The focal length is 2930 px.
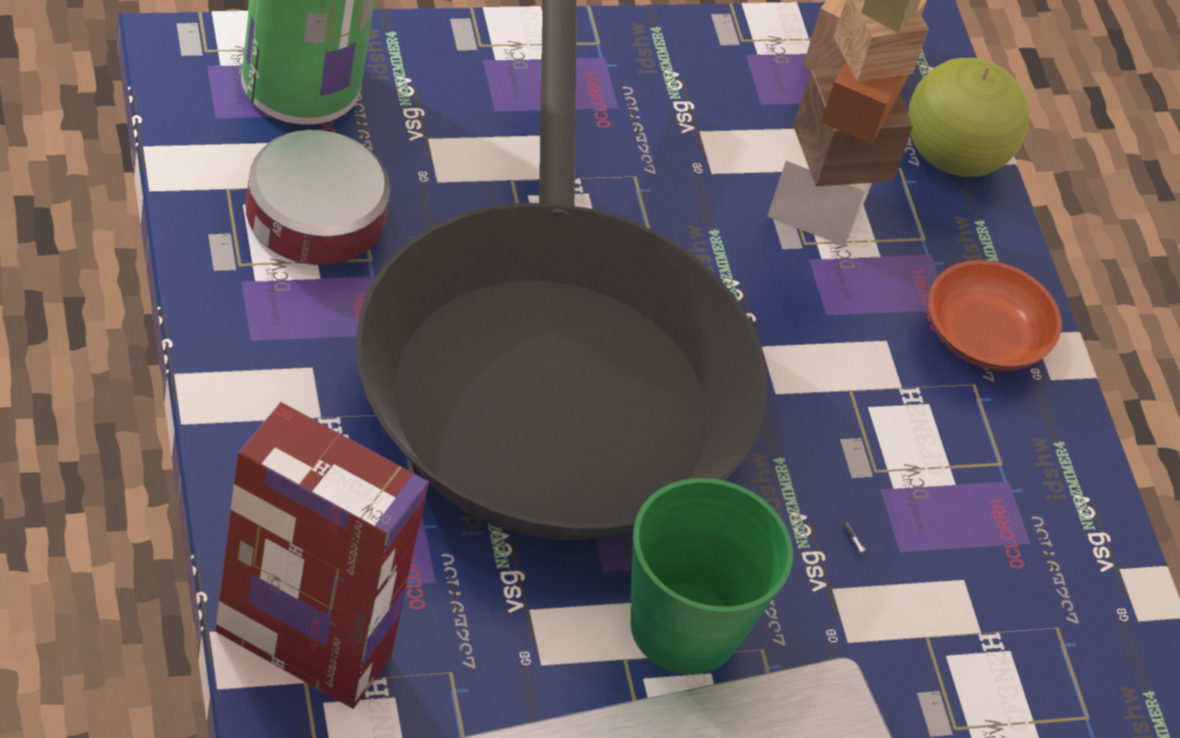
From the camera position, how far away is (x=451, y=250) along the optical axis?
1742 mm

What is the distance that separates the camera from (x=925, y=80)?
1871 millimetres

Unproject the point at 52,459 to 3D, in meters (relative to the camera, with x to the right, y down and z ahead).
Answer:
(-0.481, 0.081, 2.618)

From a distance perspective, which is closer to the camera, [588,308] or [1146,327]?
[588,308]

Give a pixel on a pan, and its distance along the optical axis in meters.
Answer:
(558, 350), 1.743 meters

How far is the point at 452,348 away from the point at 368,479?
0.278 metres

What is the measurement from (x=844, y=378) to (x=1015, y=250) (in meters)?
0.169

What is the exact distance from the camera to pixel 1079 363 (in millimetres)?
1813

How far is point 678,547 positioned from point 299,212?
0.311 m

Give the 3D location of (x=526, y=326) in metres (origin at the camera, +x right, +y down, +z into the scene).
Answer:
(-0.038, -0.026, 1.750)

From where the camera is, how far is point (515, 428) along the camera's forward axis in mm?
1700

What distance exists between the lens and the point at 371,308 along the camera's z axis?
169.0 centimetres

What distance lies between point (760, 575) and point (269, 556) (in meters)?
0.279

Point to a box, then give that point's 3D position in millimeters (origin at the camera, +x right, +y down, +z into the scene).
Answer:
[318,553], at (-138, 94, 1484)

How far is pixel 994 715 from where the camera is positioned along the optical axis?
1.635 metres

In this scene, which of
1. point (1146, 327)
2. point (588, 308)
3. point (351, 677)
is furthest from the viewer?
point (1146, 327)

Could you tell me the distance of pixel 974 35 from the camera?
3.175 meters

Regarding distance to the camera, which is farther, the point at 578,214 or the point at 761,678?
the point at 578,214

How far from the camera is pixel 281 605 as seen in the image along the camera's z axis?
1532mm
